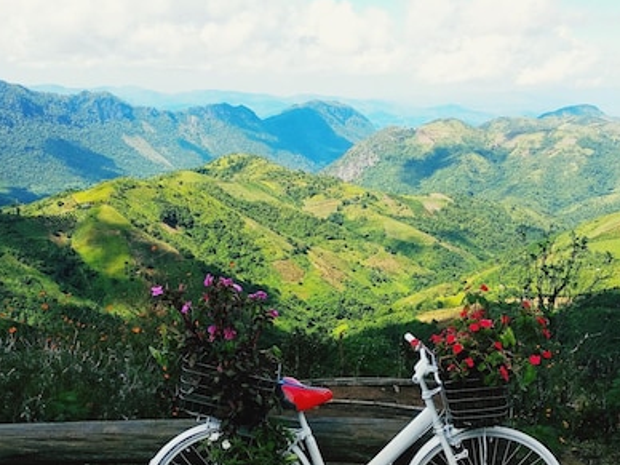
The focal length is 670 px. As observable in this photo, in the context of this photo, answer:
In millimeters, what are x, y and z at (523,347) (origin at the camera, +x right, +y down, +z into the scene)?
(1243, 674, 3822)

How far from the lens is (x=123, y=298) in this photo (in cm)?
806

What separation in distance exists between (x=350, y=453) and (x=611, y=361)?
20.5 feet

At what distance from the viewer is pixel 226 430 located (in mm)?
3496

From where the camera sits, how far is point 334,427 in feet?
13.7

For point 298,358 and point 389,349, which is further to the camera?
point 389,349

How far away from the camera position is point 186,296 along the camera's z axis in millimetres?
3880

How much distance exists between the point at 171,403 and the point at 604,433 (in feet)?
15.8

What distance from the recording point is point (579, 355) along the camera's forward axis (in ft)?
27.7

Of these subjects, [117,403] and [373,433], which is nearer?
[373,433]

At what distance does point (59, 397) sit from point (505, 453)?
3692 mm

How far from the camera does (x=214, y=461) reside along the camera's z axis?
11.3 feet

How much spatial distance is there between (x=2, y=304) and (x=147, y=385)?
2.97m

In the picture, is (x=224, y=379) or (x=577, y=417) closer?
(x=224, y=379)

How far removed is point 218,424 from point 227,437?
11 centimetres

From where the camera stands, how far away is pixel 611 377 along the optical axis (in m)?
8.88

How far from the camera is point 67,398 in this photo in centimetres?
549

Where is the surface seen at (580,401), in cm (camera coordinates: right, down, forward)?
(326, 205, 784)

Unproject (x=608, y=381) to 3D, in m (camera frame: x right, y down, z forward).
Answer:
(3.91, 1.96, 8.55)

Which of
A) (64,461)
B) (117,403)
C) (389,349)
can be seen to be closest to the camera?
(64,461)

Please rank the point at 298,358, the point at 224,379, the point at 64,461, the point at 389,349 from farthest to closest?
the point at 389,349 > the point at 298,358 > the point at 64,461 > the point at 224,379

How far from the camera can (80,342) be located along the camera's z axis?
7390 millimetres

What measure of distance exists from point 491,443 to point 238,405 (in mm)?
1497
